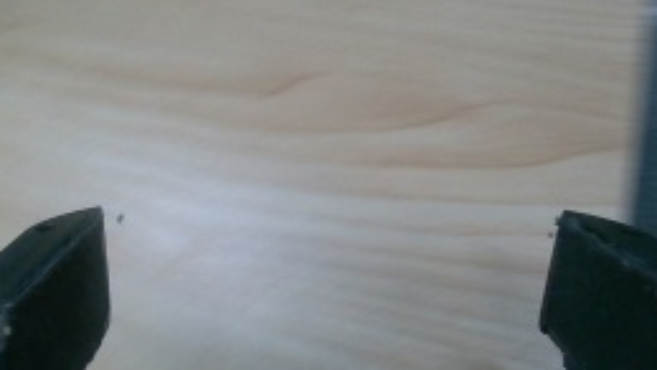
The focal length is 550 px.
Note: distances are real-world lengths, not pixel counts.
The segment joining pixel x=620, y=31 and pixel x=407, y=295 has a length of 114 mm.
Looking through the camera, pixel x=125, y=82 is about 191 mm away.
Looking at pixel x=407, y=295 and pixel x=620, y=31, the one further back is pixel x=620, y=31.
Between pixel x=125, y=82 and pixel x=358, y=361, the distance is 129 mm.
